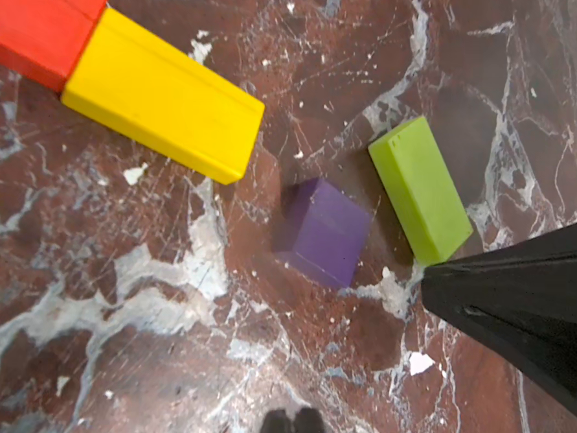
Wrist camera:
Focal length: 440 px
I'm trying to figure out if the purple cube at <320, 242> or the lime green block at <407, 155> is closer to the camera. Which?
=> the purple cube
The yellow block at <138, 87> — how wide is it in reality? I need it in m.
=> 0.031 meters
Can u tell how long the yellow block at <138, 87> is
I need it in m.
=> 0.059 meters
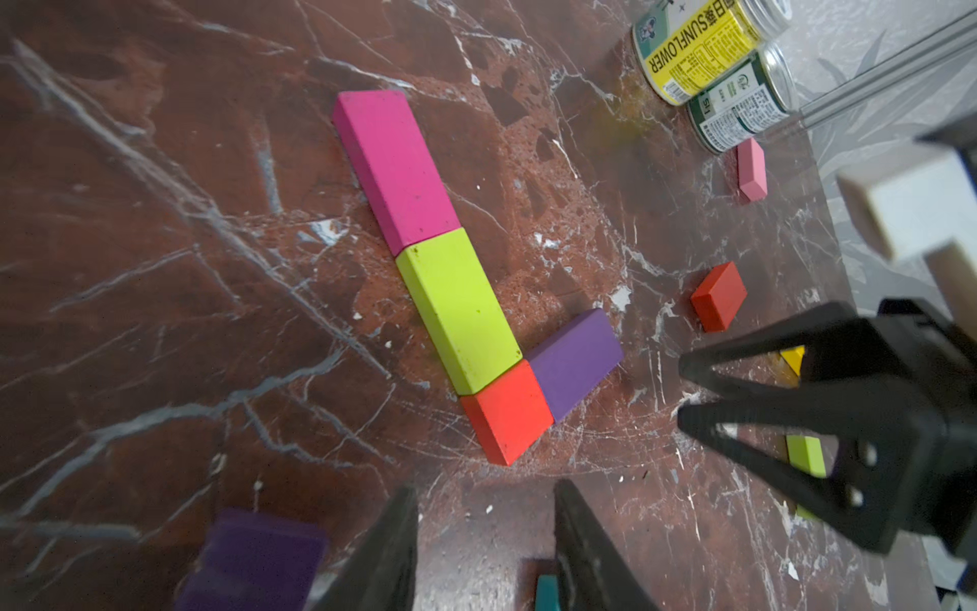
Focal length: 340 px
I'm trying to figure out if the purple block at <571, 361> or the red corner block at <507, 410> is closer to the camera. Which?
=> the red corner block
The magenta block at <374, 121> — how wide is it in reality? I need it in m.
=> 0.031 meters
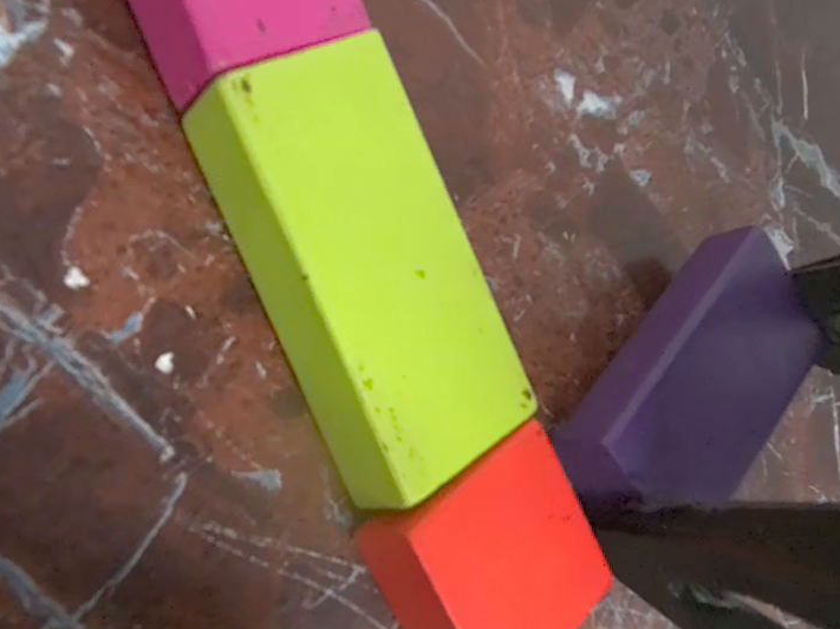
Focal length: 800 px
I'm trying to figure out if the purple block at <674, 421> or the lime green block at <303, 126> is closer to the camera. Which?
=> the lime green block
